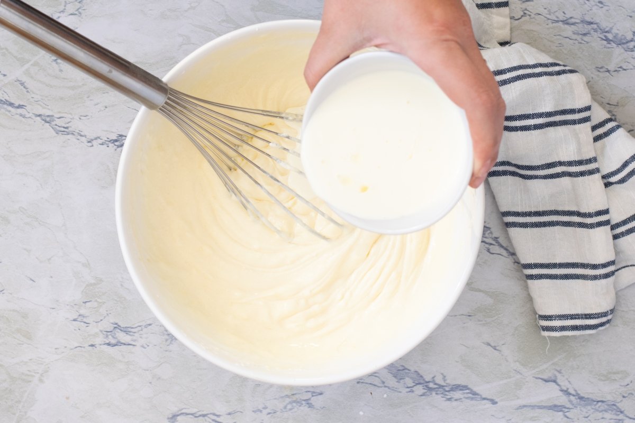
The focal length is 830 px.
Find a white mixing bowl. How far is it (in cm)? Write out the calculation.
Pixel: (164, 289)
Opposite edges: (143, 109), (413, 347)
Size in the image = √((413 − 143)² + (347 − 109)²) = 360 px
Real size ≈ 24.8 cm
Distance from the camera = focal length × real size ÷ size in the image = 830 × 24.8 ÷ 360 = 57.2 cm
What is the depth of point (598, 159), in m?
0.629
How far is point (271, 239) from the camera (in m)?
0.627
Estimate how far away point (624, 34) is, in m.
0.639
